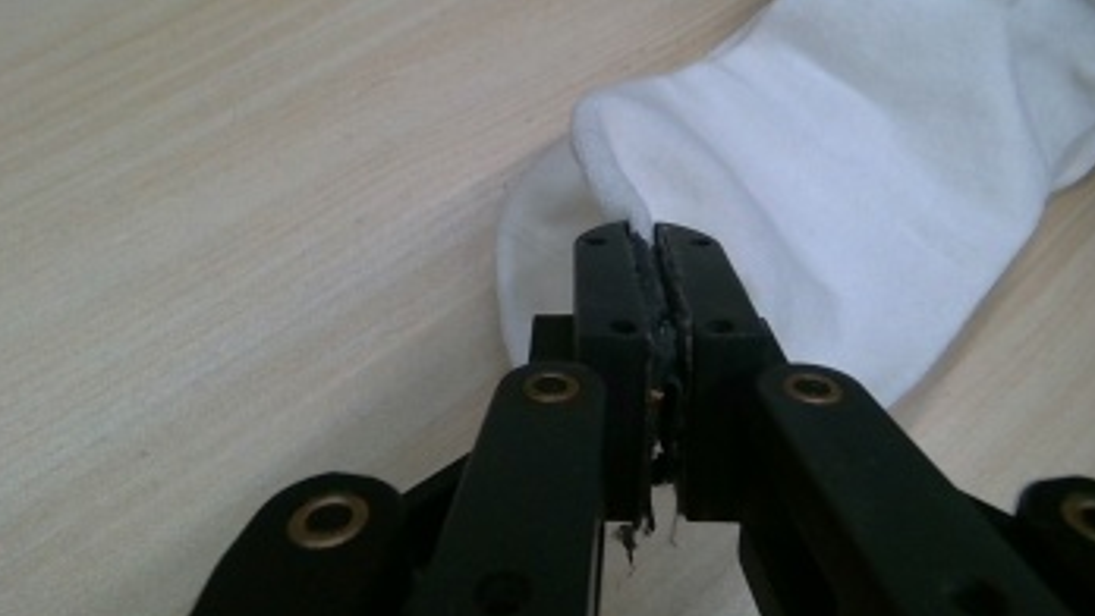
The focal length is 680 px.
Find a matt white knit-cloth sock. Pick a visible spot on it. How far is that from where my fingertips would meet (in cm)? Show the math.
Where the fingertips would meet: at (647, 287), depth ≈ 11.2 cm
Matt white knit-cloth sock: at (866, 143), depth ≈ 15.5 cm
Ahead = object depth - fingertip depth = 15.5 - 11.2 = 4.3 cm
Right of the fingertips ≈ 5.4 cm
Down from the fingertips ≈ -3.0 cm
Straight-line distance = sqrt(ahead^2 + right^2 + down^2) = sqrt(4.3^2 + 5.4^2 + (-3.0)^2) = 7.5 cm
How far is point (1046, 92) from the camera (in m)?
0.170
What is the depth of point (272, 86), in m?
0.155
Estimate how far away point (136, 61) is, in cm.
15.2
